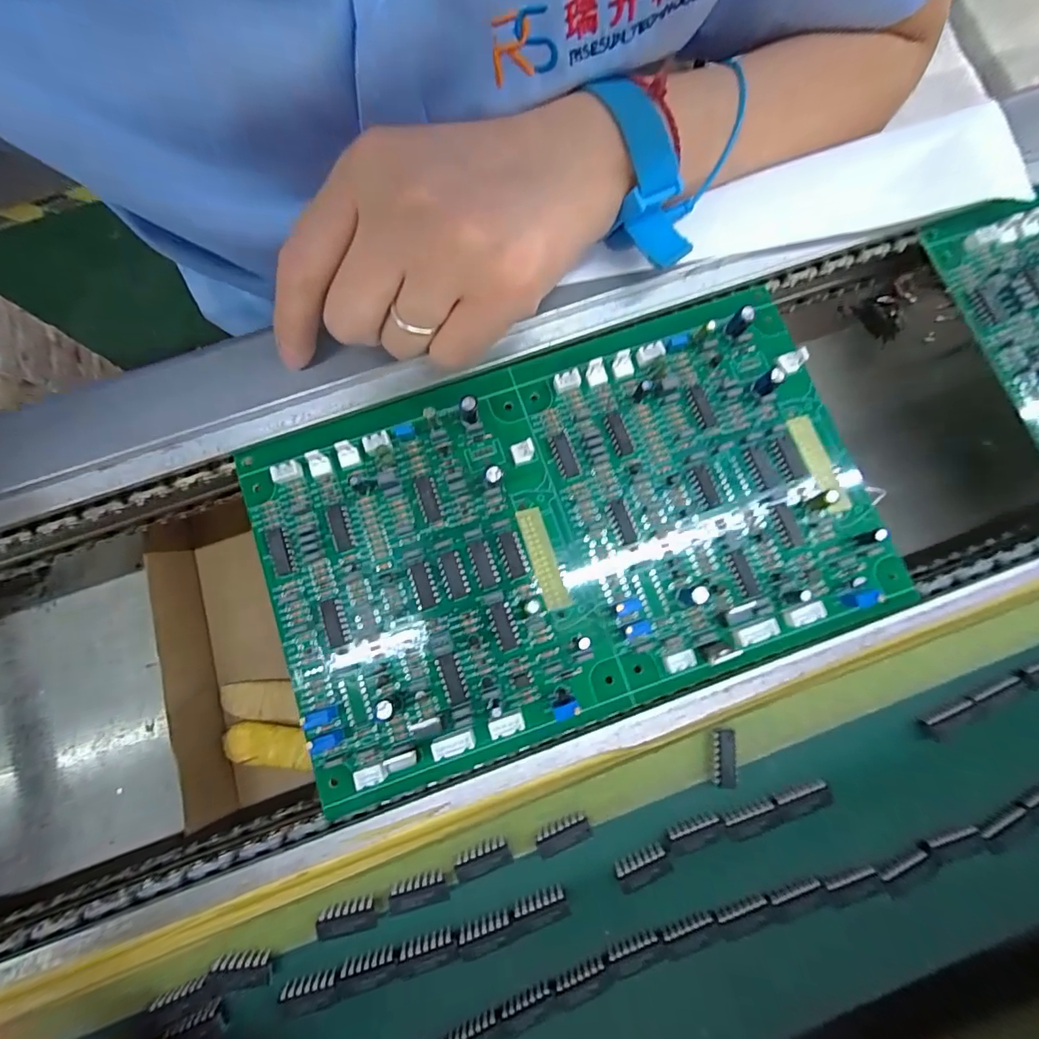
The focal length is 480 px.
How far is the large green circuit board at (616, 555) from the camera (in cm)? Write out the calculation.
Edges: (280, 643), (841, 439)
Real size ≈ 24.4 cm
Apparent size = √((841 - 280)² + (643 - 439)²) = 597 px
Depth = focal length × real size / apparent size = 480 × 24.4 / 597 = 19.6 cm
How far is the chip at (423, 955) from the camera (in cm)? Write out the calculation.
Edges: (397, 962), (457, 941)
Real size ≈ 2.0 cm
Apparent size = √((457 - 397)² + (962 - 941)²) = 64 px
Depth = focal length × real size / apparent size = 480 × 2.0 / 64 = 15.0 cm
